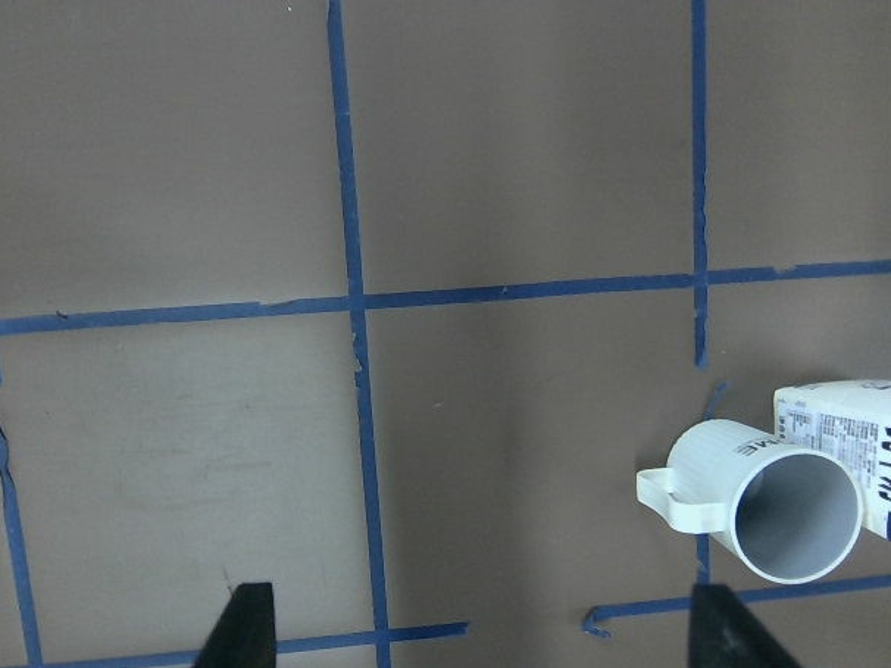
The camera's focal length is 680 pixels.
Q: In this wrist-cam shot, is the cup right of the fingers?
A: Yes.
Q: From the tips of the fingers, how far forward along the approach axis is the cup (centimetres)? Leave out the unit.
A: 30.1
